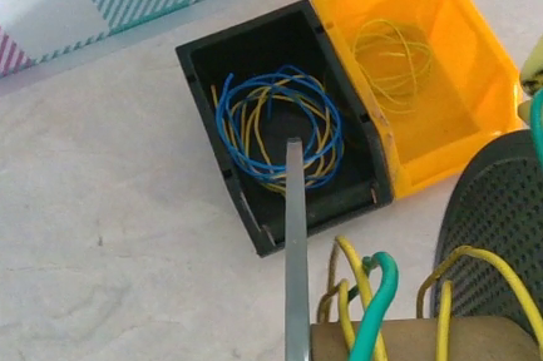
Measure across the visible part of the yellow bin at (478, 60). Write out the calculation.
Actual size ~ 12.0 cm
Edge pixels: (362, 95), (496, 37)
Size in pixels = sqrt((496 - 362)**2 + (95 - 37)**2) = 146 px
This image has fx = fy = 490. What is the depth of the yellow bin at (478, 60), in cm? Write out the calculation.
Depth = focal length * actual size / size in pixels = 490 * 12.0 / 146 = 40.3 cm
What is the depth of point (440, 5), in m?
0.43
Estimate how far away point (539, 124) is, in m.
0.13
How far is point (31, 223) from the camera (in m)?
0.45
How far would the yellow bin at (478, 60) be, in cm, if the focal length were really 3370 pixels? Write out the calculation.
Depth = focal length * actual size / size in pixels = 3370 * 12.0 / 146 = 277.0 cm
